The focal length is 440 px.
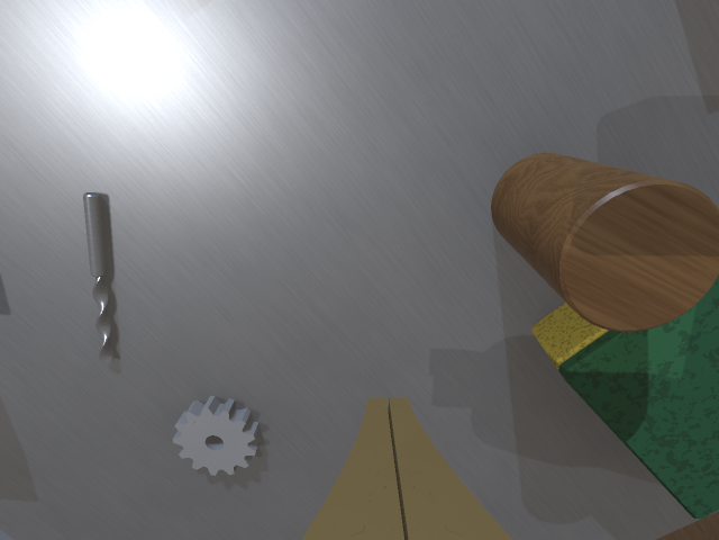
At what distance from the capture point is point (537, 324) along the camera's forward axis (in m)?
0.17

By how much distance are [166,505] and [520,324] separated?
0.19 m

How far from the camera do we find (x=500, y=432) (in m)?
0.20

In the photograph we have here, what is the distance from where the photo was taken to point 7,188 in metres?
0.17

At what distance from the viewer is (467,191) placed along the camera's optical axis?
0.16 m

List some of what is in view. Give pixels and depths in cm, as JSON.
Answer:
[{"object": "gear", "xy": [223, 425], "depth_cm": 19.1}, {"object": "sponge", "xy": [652, 392], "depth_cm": 14.4}, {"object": "cylinder", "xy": [610, 239], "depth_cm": 9.5}]

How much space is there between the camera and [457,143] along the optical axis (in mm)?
154

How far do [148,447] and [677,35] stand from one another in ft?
0.88

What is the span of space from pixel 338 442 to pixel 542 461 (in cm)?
9.4

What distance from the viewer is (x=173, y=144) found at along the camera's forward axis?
15.9cm

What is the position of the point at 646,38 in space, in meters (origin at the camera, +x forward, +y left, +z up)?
(0.140, -0.093, 0.074)

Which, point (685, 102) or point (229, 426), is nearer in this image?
point (685, 102)

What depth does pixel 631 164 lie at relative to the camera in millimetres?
154

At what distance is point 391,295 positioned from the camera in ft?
0.57

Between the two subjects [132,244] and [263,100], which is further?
[132,244]

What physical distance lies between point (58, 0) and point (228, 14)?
0.186 ft

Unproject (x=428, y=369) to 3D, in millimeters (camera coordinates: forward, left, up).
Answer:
(186, -30, -42)

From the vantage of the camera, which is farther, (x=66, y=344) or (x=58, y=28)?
(x=66, y=344)
